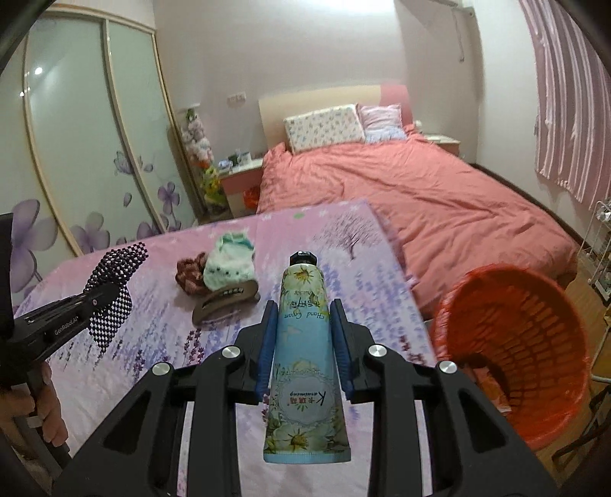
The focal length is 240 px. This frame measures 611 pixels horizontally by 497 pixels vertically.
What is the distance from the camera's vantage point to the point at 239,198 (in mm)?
2120

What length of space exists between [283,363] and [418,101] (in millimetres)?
2792

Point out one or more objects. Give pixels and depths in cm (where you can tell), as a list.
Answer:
- red basket (535, 344)
- hand-cream tube (306, 363): 9.0 cm
- table (115, 363)

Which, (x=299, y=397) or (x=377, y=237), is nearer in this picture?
(x=299, y=397)

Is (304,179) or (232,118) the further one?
(232,118)

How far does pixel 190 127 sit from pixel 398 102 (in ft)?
6.677

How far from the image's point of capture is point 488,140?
6.694 ft

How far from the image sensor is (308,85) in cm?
188.0

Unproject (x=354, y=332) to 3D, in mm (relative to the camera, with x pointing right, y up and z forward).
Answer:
(20, -34, 91)

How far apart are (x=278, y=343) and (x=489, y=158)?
3.297 m

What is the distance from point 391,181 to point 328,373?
1.282 m

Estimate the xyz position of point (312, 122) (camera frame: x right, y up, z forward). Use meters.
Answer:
(0.063, 1.112, 1.885)

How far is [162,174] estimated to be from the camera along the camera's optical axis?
5.636 ft

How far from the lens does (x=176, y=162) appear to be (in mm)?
1970

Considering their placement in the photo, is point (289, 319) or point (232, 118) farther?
point (232, 118)

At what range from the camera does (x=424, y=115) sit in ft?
6.806

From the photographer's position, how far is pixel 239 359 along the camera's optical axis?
0.073m

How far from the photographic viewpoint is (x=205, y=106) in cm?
187.1
